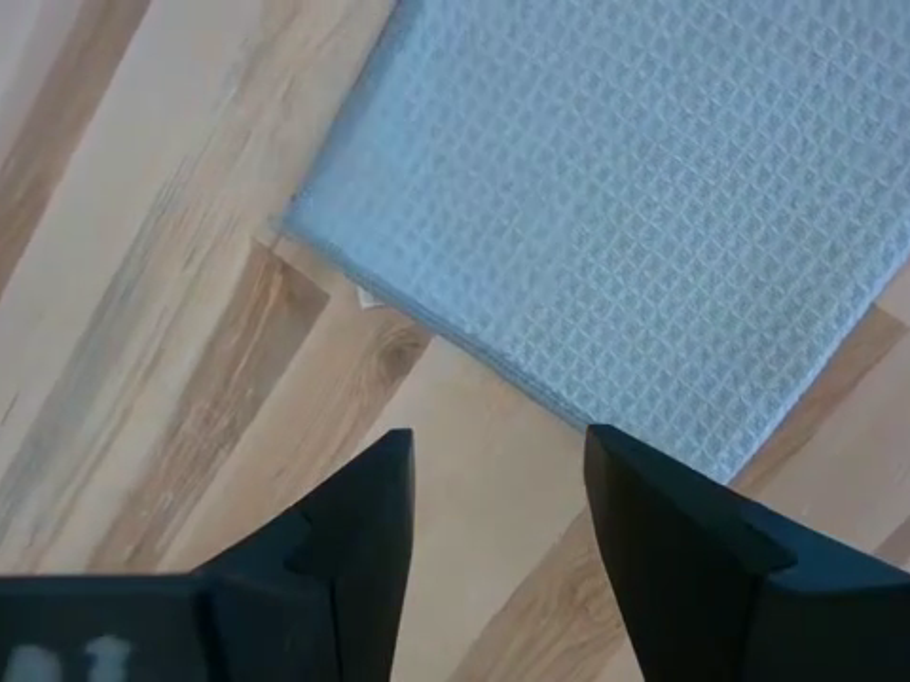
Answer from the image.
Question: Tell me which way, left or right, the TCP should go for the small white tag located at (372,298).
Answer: Left.

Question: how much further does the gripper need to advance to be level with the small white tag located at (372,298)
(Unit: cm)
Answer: Approximately 14.2cm.

